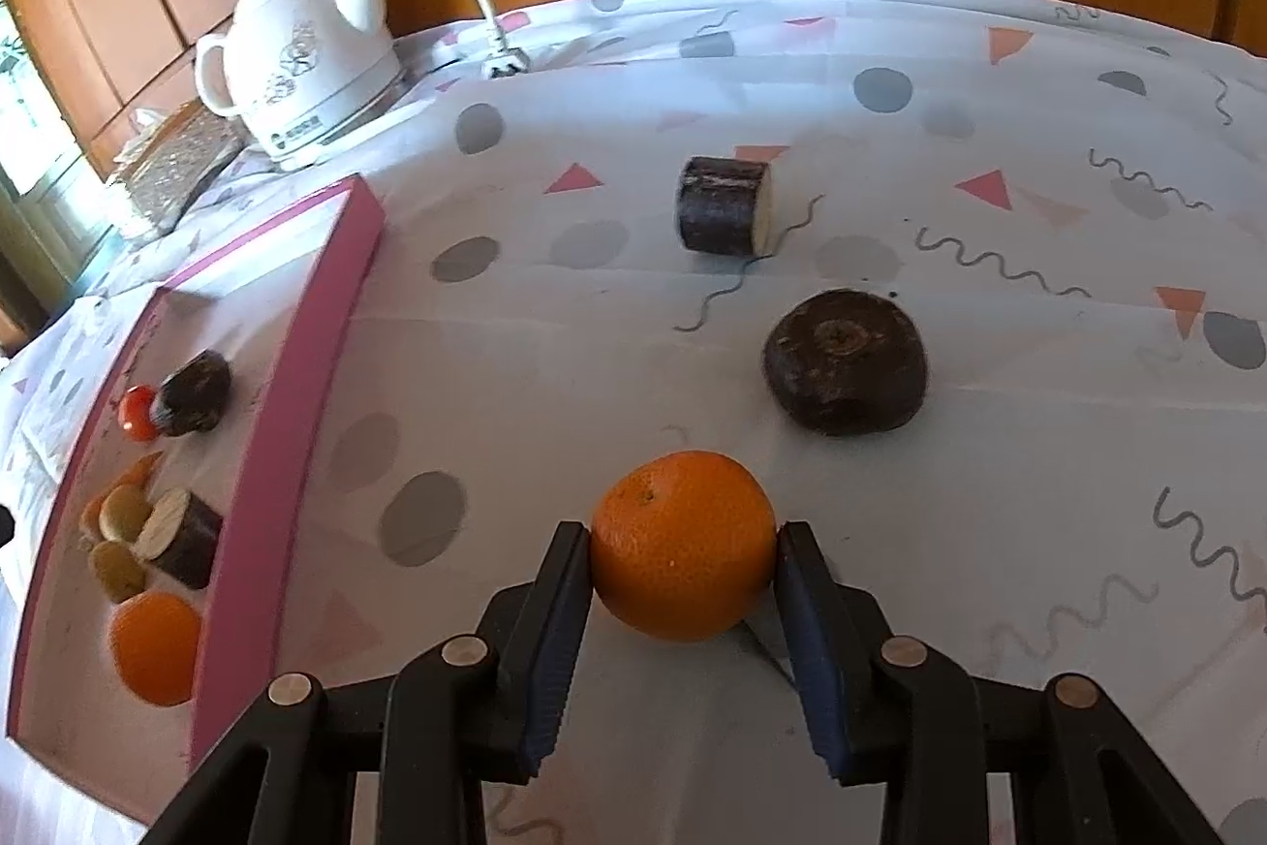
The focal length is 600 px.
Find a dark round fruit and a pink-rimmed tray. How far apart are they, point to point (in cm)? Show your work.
Dark round fruit: at (842, 359), depth ≈ 14.8 cm
Pink-rimmed tray: at (288, 361), depth ≈ 18.0 cm
Gap in the image plane ≈ 18.1 cm
Depth gap = 18.0 - 14.8 = 3.2 cm
Straight-line distance = √(gap in the image plane² + depth gap²) = √(18.1² + 3.2²) = 18.4 cm
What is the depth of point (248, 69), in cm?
33.7
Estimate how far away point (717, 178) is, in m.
0.190
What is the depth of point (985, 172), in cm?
22.1
